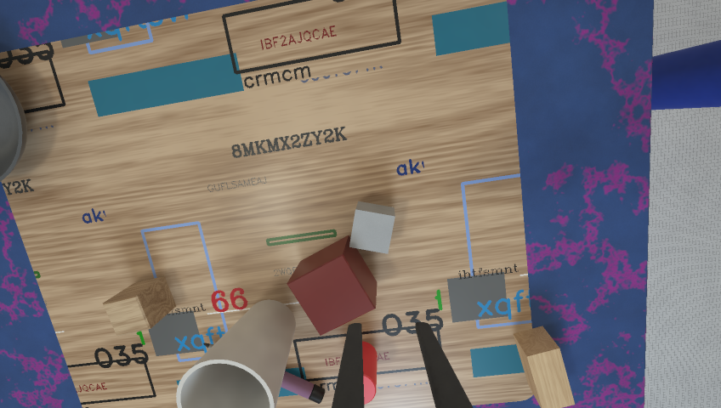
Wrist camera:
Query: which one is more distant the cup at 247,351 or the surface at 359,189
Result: the surface at 359,189
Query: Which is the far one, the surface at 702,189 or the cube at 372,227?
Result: the surface at 702,189
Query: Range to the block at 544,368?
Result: about 31.1 centimeters
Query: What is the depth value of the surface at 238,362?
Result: about 24.6 centimeters
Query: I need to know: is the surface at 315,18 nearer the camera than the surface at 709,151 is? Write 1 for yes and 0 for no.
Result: 1
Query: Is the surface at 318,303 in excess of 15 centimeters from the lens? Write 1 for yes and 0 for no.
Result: 1
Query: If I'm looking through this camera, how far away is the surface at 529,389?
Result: about 35.4 centimeters
